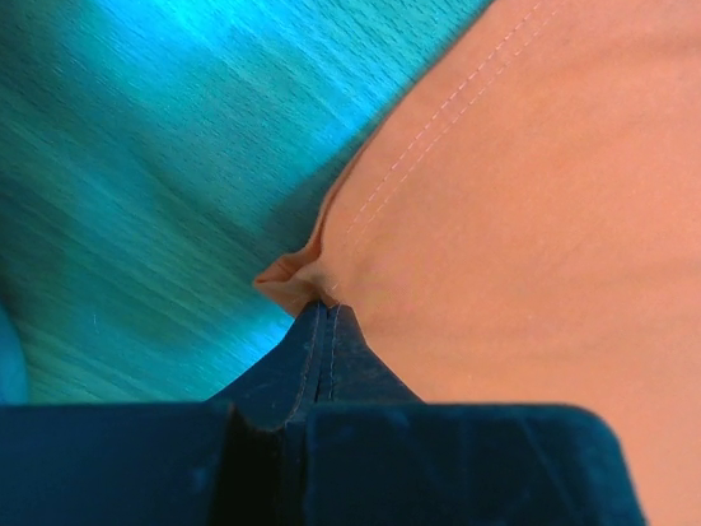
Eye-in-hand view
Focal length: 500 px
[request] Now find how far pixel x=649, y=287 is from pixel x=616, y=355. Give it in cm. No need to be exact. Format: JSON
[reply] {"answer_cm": 3}
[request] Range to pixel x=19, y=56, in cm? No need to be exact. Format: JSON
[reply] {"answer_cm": 12}
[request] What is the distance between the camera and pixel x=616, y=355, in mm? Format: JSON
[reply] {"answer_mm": 202}
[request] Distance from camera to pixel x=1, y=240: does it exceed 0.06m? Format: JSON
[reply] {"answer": true}
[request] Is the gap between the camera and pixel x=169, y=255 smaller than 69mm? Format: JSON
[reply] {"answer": false}
